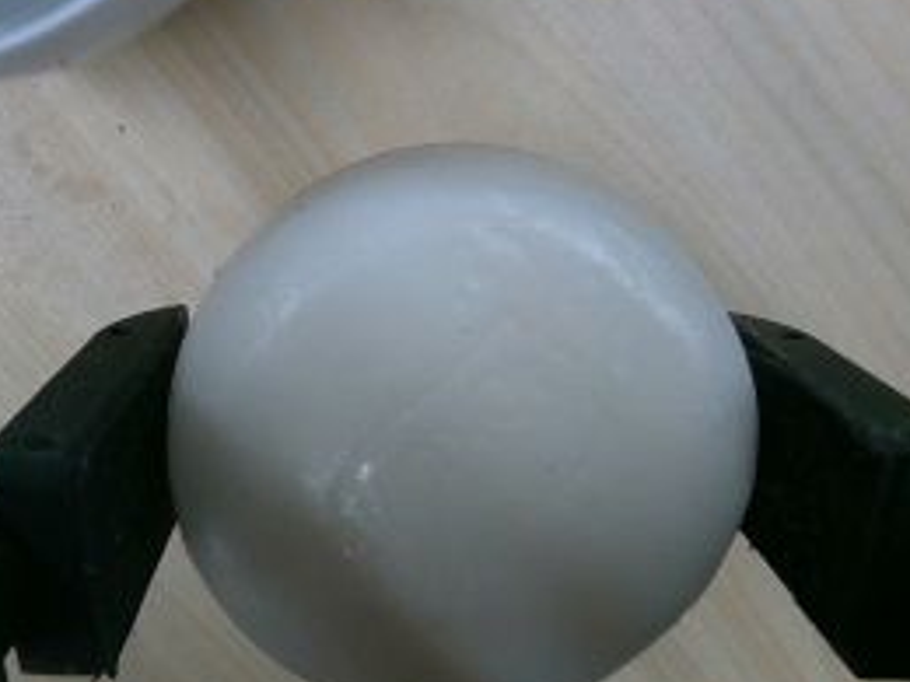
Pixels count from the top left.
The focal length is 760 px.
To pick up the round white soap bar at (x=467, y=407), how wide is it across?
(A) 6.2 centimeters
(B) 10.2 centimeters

A

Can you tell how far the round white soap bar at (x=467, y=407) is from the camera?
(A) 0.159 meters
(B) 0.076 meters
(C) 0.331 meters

B

